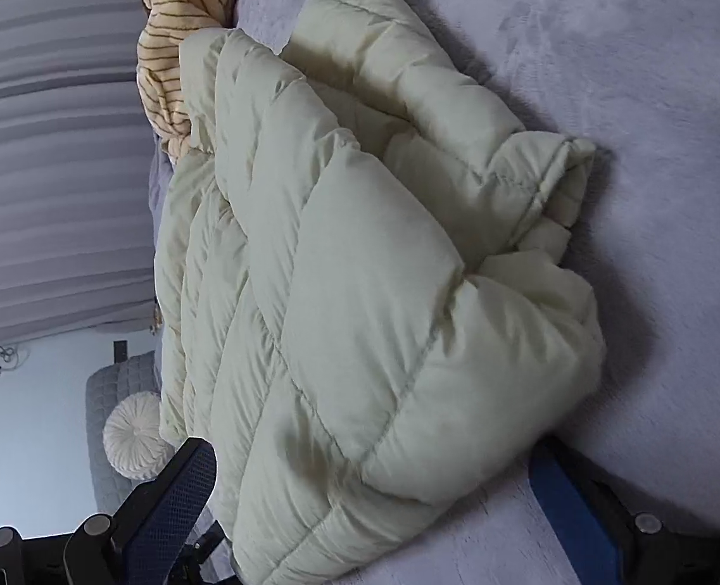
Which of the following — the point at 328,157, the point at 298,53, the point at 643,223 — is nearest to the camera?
the point at 643,223

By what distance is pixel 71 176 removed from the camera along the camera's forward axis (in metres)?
1.37

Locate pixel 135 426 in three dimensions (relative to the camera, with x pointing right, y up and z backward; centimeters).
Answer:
(-92.3, -52.1, -132.6)

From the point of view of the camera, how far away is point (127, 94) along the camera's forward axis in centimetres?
126.9

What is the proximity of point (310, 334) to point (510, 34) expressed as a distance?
0.10 m

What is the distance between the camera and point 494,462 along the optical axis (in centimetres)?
7.8

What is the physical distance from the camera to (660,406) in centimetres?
6.2

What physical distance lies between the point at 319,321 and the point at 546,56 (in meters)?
0.09

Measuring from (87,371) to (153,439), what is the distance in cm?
96.3

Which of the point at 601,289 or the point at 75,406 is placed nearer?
the point at 601,289

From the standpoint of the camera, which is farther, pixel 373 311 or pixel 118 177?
pixel 118 177

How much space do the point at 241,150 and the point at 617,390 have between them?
137 mm

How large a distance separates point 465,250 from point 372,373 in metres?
0.04

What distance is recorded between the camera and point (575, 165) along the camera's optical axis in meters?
0.07

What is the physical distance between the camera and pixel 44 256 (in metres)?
1.53

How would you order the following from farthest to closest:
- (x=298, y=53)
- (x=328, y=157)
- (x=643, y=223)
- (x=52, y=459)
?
(x=52, y=459)
(x=298, y=53)
(x=328, y=157)
(x=643, y=223)

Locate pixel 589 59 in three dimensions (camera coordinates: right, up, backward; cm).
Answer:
(5.5, 5.9, -7.0)

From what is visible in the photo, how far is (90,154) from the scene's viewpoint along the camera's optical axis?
1360 mm

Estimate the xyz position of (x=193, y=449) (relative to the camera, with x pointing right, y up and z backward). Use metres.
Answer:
(-0.048, -0.043, -0.096)

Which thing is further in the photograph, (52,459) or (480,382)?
(52,459)

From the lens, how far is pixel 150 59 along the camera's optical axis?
38.5 cm

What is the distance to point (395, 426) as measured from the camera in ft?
0.28

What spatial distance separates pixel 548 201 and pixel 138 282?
2351mm
